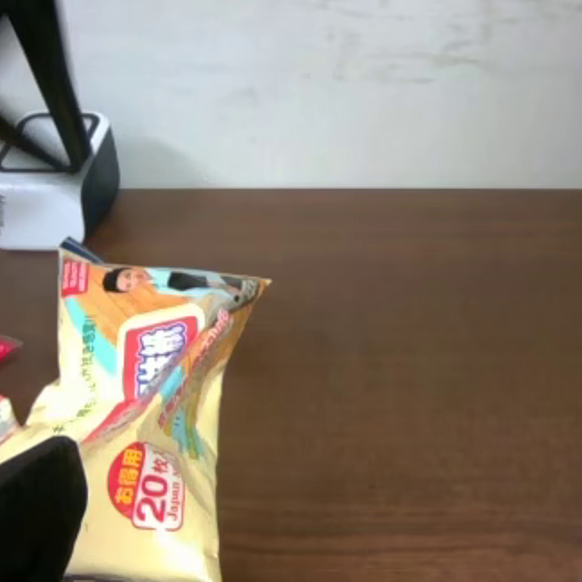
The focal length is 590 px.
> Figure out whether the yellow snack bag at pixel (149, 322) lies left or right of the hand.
Left.
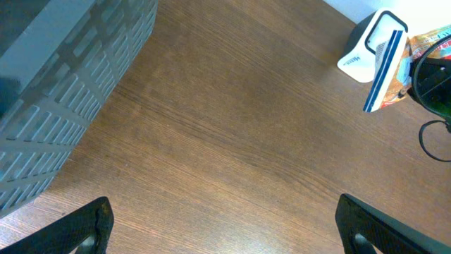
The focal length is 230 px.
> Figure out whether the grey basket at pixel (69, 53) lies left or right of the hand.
Left.
